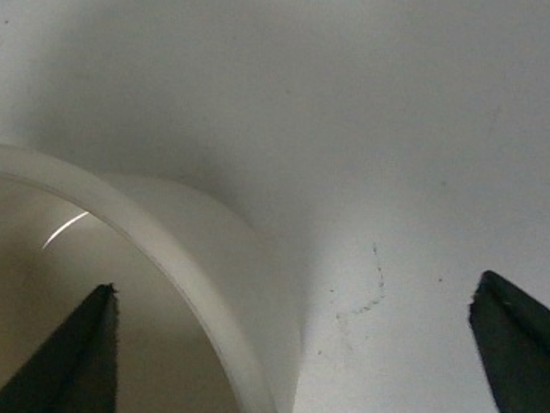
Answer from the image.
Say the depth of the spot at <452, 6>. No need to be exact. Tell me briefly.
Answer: Its depth is about 162 millimeters.
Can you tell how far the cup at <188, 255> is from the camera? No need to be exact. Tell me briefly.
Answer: That's 83 millimeters.
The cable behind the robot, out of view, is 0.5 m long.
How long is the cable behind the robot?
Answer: The cable is 0.5 m long.
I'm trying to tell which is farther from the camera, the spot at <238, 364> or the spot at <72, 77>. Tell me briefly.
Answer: Looks like the spot at <72, 77>.
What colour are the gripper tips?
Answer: Black or very dark
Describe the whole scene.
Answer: A pale round container with an open top fills the lower left, and a thin bright streak shows on its inside. It sits on a light grey-white surface marked with small specks and a faint scuff. Two dark gripper tips reach in, one at the lower left over the container and one at the right edge.
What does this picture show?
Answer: A close view from above of part of a pale, round, open container on a light surface, with dark gripper tips at the edges of the frame.
